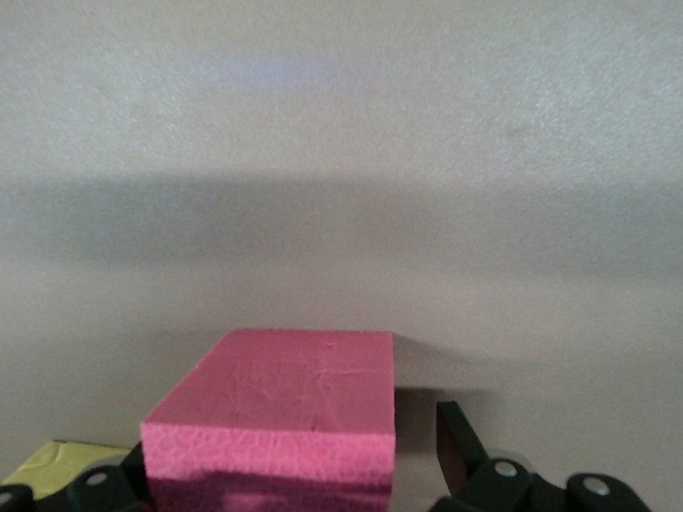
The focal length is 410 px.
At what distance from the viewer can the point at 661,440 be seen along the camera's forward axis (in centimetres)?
14.8

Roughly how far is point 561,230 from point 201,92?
127mm

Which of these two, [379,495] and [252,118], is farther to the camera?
[252,118]

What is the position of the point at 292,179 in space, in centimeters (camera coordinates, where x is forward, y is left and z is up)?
(13.8, 1.7, 2.6)

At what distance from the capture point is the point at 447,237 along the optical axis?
13.9 cm

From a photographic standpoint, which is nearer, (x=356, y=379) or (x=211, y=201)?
(x=356, y=379)

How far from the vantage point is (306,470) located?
0.321ft

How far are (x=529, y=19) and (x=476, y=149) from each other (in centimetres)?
4.0

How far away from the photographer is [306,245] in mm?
143

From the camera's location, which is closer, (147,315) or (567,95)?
(567,95)

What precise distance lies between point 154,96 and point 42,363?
0.380 feet

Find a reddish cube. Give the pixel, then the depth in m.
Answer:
(280, 411), 0.103 m

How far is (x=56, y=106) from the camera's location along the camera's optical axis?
14.0 cm

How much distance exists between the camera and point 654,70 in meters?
0.12

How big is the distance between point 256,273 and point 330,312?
2.9 cm

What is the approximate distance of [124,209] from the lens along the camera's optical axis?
146 millimetres

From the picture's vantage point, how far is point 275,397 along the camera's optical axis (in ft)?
0.36

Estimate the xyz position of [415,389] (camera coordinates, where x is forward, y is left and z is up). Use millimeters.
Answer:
(152, -26, -49)
